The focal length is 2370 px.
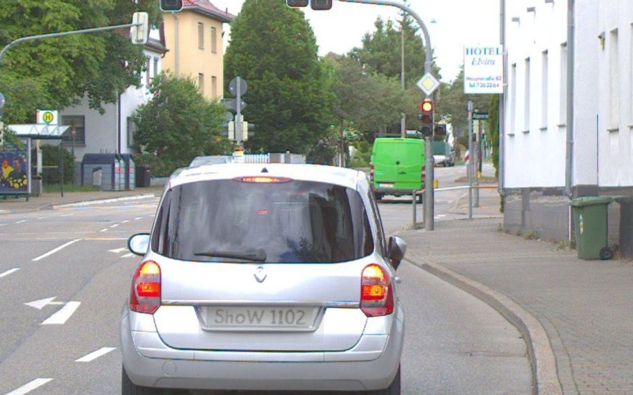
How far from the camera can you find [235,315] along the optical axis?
520 inches

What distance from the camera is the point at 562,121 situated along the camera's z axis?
44.0 meters

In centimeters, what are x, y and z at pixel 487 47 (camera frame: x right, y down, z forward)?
(353, -309, 4895)

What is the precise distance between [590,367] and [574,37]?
25194 mm

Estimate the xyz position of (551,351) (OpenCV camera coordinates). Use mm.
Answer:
(1936, 1261, 19539)

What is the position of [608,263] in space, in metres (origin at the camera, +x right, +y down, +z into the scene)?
(4.19, 0.94, 34.04)

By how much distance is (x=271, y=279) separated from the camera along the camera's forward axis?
43.2 ft

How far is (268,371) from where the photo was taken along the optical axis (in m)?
13.1

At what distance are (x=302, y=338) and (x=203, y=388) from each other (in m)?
0.63

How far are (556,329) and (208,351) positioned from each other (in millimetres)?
9203

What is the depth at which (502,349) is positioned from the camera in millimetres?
20583

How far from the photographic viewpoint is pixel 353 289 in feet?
43.3

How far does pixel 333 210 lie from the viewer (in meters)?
13.3

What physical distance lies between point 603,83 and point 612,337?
64.1 ft

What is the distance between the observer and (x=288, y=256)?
1316cm

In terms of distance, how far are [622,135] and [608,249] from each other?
2.37 m

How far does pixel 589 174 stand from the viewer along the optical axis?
1579 inches
